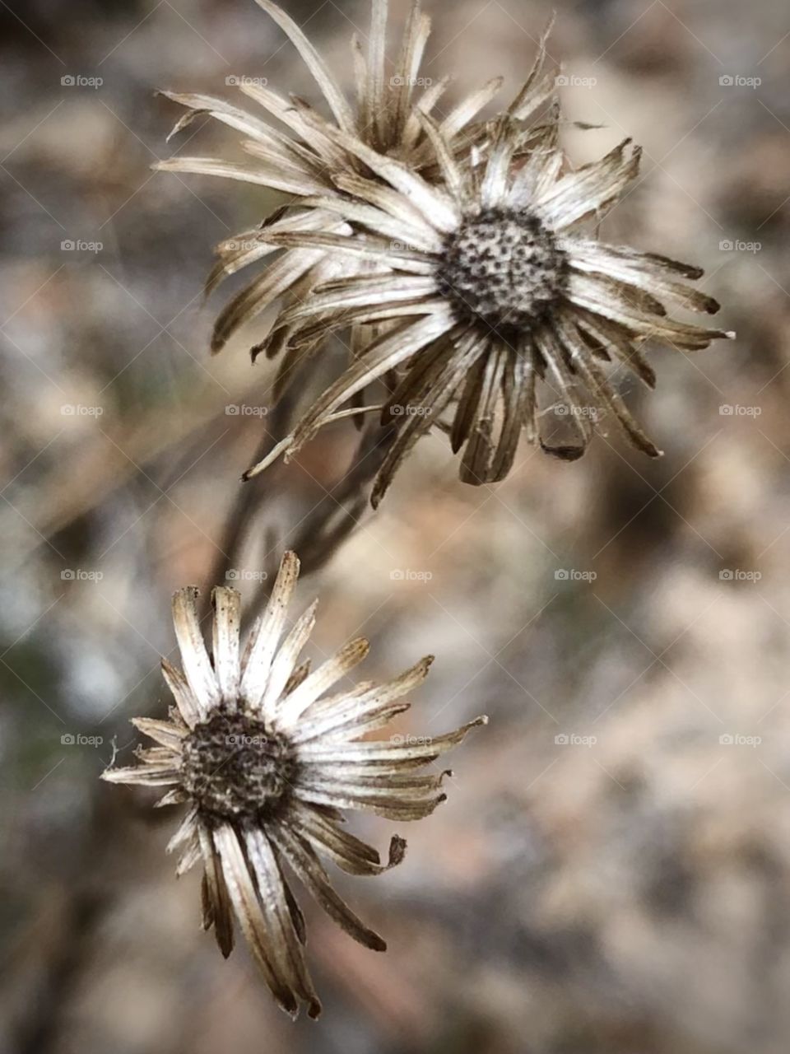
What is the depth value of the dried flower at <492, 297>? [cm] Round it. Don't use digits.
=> Six centimetres
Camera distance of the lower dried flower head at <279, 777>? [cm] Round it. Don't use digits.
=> Six centimetres
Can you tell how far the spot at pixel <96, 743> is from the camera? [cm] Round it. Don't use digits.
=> Seven centimetres
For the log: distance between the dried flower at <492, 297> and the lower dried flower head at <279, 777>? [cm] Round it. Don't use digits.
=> Two centimetres
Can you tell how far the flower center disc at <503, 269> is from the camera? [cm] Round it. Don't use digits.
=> Six centimetres
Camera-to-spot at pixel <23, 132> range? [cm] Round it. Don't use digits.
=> Seven centimetres
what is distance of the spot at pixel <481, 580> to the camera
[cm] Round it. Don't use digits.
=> Seven centimetres
